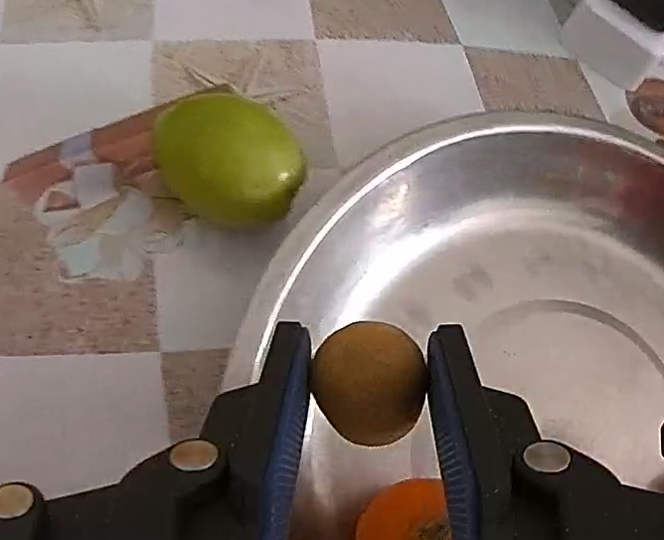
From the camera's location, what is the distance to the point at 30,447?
0.16m

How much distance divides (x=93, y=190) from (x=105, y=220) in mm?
12

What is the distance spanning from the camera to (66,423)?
16.5 cm

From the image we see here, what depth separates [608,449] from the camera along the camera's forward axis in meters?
0.20

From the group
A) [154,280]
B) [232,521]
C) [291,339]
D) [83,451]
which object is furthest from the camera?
[154,280]

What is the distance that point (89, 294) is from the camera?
181mm

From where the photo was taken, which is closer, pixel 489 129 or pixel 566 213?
pixel 489 129

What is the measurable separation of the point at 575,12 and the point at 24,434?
28.7cm

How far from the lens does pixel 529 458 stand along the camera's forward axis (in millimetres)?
82

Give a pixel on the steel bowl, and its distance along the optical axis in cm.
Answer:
[551, 176], 21.2 cm

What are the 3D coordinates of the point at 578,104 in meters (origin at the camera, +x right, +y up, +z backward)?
(0.112, 0.073, -0.254)

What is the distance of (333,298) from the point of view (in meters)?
0.18

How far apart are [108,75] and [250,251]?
88 mm

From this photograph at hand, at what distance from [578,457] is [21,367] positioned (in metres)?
0.15

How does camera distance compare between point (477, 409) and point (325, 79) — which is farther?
point (325, 79)

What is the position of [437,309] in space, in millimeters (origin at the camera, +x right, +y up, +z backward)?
(35, -14, -201)

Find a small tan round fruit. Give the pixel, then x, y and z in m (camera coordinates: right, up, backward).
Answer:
(369, 382), at (0.007, -0.022, -0.116)

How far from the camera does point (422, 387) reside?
4.72 inches

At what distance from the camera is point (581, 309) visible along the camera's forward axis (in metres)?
0.21
